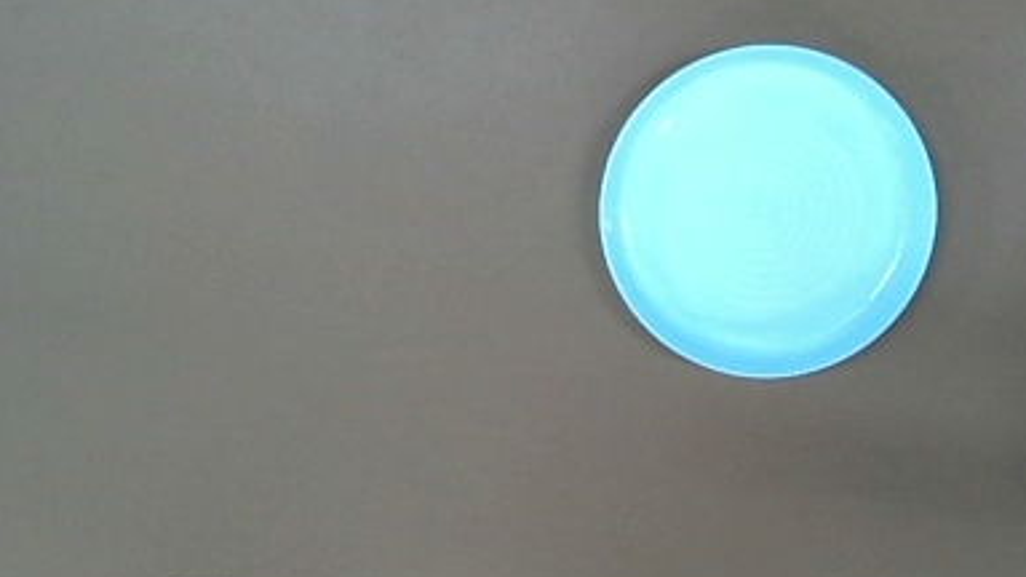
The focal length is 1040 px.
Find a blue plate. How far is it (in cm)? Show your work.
Location: (770, 207)
Edges: (599, 212), (936, 212)
Size in pixels = 936 - 599 = 337 px
Actual size ~ 18.6 cm
Depth = focal length * actual size / size in pixels = 1040 * 18.6 / 337 = 57.4 cm
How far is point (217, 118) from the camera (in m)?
0.616
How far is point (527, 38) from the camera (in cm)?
59.5
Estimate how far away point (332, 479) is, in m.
0.634
